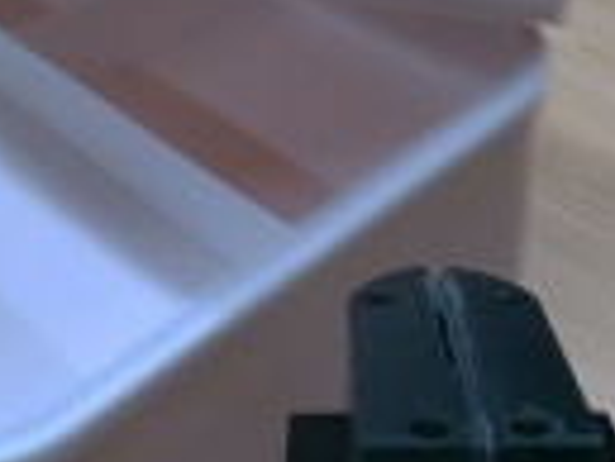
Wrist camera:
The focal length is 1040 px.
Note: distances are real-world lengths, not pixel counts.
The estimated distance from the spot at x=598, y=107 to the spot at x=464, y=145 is 22.8 cm.
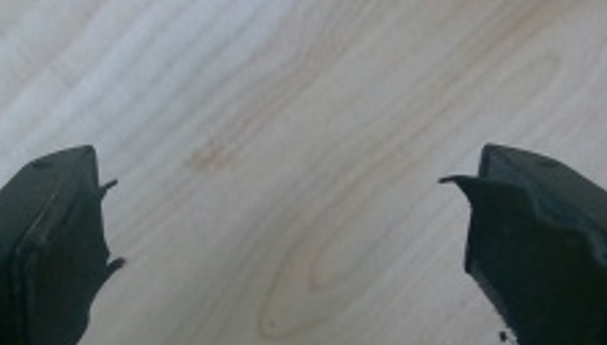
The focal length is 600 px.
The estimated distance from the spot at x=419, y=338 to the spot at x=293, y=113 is 8.1 cm.
